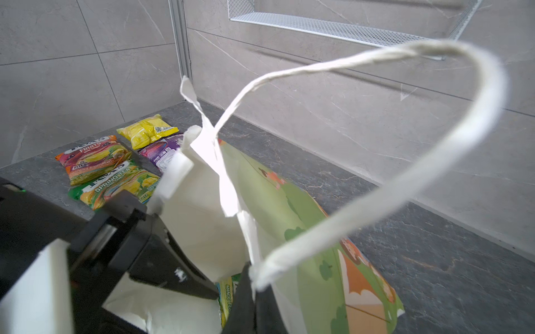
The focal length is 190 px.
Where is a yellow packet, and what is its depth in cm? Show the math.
Location: (147, 130)
Edge pixels: (143, 119), (152, 142)
Apparent size = sqrt((152 - 143)^2 + (142 - 119)^2) = 25 px
Actual size ≈ 7.0 cm
Distance = focal length * actual size / apparent size = 190 * 7.0 / 25 = 53.2 cm
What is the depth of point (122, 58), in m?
0.611
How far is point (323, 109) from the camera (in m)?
0.525
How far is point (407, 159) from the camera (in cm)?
45.5
